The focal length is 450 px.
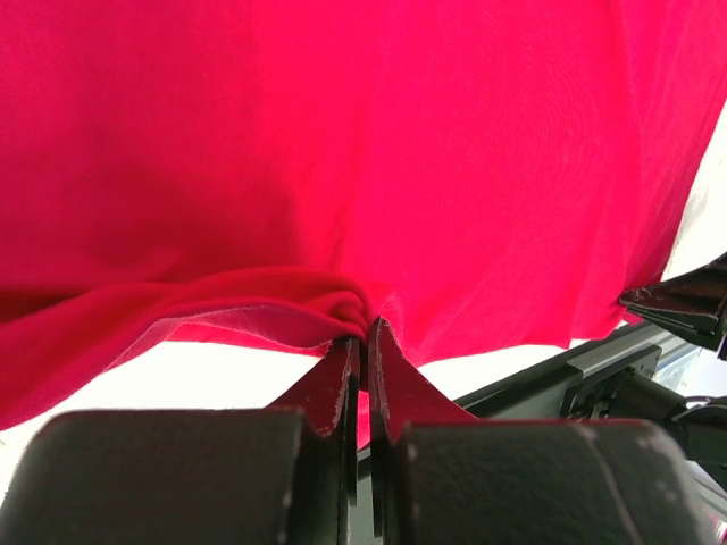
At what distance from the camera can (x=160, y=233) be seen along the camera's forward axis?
162 mm

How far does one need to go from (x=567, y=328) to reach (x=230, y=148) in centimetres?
31.1

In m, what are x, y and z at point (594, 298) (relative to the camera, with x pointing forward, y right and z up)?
(0.396, 0.201, -0.021)

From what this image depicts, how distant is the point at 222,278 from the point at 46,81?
8.1 centimetres

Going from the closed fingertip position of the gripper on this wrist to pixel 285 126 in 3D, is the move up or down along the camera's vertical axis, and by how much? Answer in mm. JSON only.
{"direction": "up", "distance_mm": 76}

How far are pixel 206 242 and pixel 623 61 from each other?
29.1 cm

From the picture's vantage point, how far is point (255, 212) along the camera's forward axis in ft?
0.59

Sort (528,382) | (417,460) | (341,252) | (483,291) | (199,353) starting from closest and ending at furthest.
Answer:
1. (417,460)
2. (199,353)
3. (341,252)
4. (483,291)
5. (528,382)

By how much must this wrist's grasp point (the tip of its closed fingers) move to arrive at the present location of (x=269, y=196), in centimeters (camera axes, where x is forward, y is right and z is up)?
(3.2, -3.9, 5.0)

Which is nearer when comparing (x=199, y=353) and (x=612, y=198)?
(x=199, y=353)

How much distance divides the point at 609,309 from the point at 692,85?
203mm

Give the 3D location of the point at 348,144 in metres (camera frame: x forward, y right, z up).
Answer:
(0.193, -0.009, 0.056)

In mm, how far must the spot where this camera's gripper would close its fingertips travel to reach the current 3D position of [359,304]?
9

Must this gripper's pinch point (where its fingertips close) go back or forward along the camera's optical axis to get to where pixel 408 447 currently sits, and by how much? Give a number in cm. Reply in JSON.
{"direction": "back", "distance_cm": 11.4}

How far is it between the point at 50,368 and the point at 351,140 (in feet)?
0.46

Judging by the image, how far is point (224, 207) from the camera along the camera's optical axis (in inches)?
6.75

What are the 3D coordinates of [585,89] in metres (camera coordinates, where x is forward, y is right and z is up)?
(0.279, 0.137, 0.117)

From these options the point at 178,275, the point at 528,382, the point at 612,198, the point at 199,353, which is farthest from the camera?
the point at 528,382

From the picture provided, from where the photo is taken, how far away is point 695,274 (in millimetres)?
411

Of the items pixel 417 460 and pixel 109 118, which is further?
pixel 109 118

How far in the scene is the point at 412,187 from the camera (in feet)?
0.74

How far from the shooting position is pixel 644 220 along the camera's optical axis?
0.40m

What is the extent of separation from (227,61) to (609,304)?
1.308ft

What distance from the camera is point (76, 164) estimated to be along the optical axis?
0.455ft

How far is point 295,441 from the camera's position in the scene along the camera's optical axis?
35 millimetres

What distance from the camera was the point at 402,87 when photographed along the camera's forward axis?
19.9 centimetres

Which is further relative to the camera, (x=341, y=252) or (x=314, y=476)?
(x=341, y=252)
